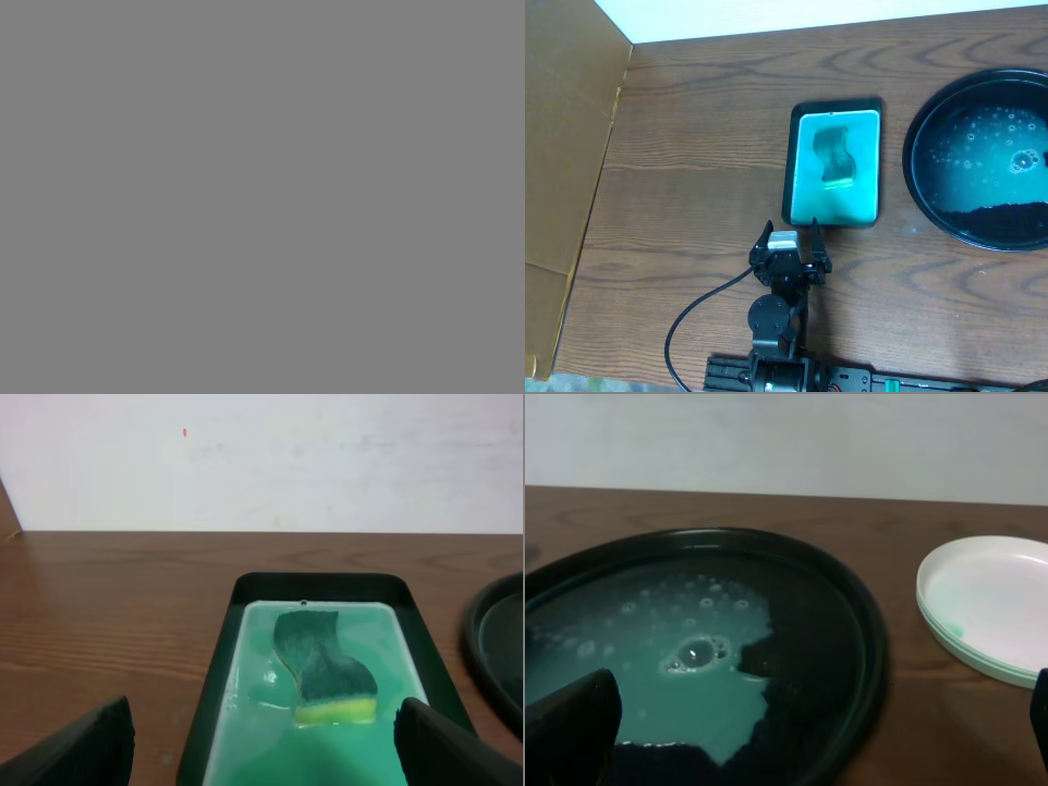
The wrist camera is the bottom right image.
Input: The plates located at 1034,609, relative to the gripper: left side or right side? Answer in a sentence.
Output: With the gripper as reference, the plates located at 1034,609 sits to the right.
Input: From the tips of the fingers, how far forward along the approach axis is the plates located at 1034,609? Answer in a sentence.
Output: In the pointing direction, the distance still to close between the jaws and the plates located at 1034,609 is 0.255 m.
